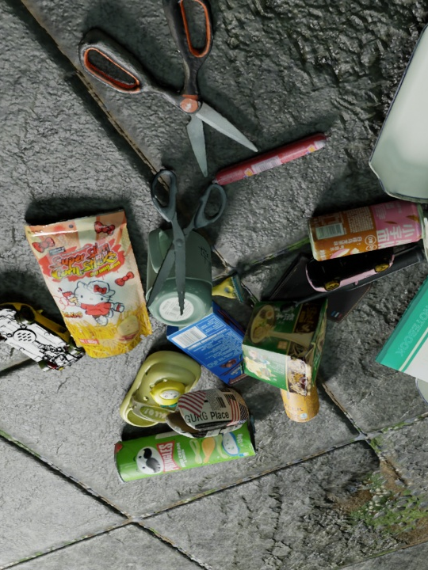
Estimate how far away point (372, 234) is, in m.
0.916
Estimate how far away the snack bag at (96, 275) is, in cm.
95.4
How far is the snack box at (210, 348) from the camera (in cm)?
109.4
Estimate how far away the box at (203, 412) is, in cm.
112.7
